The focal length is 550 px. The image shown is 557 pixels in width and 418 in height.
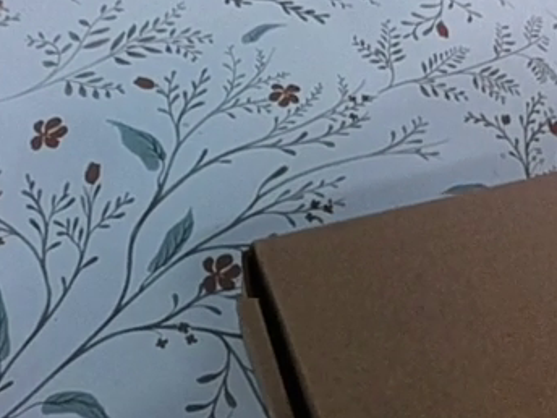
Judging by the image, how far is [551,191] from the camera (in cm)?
17.6

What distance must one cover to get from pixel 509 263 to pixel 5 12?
256 mm

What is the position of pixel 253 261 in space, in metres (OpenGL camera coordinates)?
(-0.007, -0.015, -0.154)

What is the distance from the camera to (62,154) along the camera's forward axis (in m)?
0.217

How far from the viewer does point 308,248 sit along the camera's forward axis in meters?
0.156

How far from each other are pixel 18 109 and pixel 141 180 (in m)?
0.069

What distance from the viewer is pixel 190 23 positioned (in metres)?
0.256

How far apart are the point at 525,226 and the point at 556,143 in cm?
11.9

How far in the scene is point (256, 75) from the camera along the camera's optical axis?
24.7 cm

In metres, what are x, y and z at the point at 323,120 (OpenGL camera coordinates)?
(0.020, 0.039, -0.241)

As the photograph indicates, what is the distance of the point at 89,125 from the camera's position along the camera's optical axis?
225 millimetres

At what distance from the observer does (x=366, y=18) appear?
27.4 centimetres

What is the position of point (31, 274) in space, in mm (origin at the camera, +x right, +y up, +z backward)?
(-93, -24, -194)

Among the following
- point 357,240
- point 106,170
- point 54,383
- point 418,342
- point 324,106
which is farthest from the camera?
point 324,106

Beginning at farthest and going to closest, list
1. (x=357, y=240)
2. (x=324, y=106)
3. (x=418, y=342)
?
(x=324, y=106) > (x=357, y=240) > (x=418, y=342)

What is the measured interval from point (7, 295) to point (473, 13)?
27.7 centimetres

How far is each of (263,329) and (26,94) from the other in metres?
0.160

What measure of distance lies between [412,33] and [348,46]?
3.9 cm

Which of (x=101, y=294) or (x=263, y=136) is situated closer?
(x=101, y=294)

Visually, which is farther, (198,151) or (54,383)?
(198,151)

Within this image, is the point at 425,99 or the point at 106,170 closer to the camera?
the point at 106,170

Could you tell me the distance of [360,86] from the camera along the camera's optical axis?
0.253m

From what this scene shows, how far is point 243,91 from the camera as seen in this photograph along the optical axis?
0.242 metres
